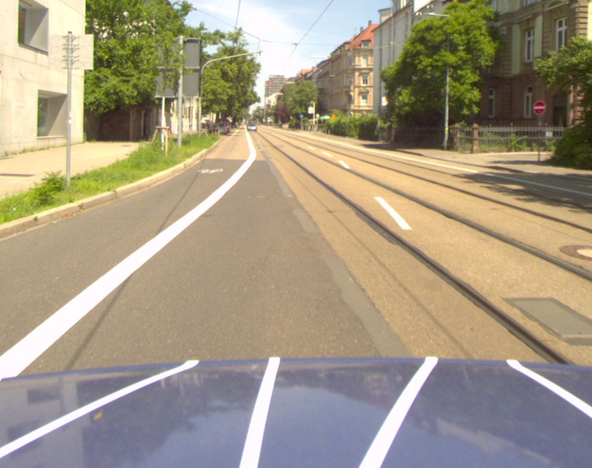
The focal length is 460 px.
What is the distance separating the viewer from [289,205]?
9268 millimetres

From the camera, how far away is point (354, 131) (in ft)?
182

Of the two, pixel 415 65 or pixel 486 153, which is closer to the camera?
pixel 486 153

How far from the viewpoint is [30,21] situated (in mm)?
17618

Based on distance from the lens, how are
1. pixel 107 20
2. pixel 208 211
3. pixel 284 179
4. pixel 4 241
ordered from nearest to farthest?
pixel 4 241
pixel 208 211
pixel 284 179
pixel 107 20

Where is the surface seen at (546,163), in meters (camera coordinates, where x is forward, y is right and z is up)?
(19.84, 10.45, 3.03)

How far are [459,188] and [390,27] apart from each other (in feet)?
175

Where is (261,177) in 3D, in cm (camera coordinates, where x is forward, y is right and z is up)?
(1402, -107, 172)

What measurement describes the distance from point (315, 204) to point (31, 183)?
719 centimetres

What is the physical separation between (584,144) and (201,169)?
1489 cm

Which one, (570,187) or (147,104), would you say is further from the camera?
(147,104)

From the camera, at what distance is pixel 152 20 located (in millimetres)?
27022

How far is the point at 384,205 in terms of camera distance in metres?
9.25

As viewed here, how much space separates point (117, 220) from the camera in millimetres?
8316

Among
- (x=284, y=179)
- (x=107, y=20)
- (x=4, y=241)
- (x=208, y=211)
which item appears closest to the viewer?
(x=4, y=241)

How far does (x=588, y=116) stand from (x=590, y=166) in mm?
2566

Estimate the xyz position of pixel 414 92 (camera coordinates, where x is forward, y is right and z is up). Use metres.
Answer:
(29.88, 7.80, 9.33)

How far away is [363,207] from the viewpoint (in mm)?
8957

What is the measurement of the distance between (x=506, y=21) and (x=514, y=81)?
4.35 meters

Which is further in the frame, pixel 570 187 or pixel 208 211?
pixel 570 187

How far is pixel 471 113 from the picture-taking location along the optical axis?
35512 millimetres

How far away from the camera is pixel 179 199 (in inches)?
409

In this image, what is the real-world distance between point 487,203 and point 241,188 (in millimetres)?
5731
